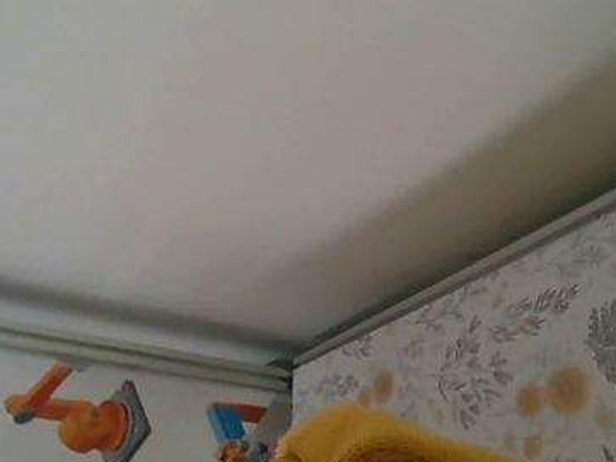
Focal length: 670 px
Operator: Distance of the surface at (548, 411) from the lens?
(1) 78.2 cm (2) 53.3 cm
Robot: (2)
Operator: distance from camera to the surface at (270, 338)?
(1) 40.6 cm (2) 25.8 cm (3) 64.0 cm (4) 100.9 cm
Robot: (4)
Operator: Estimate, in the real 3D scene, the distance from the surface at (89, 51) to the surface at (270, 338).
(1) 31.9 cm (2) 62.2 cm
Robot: (2)
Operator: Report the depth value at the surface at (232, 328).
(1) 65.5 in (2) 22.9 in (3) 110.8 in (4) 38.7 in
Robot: (4)
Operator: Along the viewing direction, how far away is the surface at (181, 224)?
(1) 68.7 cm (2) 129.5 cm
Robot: (1)
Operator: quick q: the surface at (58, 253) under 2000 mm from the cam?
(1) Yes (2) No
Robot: (1)
